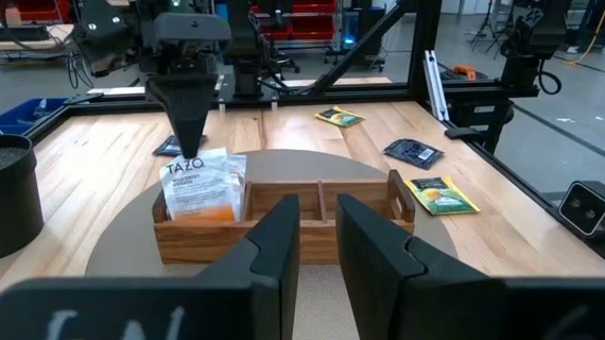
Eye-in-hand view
Find: distance between gripper tips and the tray located at (314, 244). Say it as you would aloud.
Twenty-three centimetres
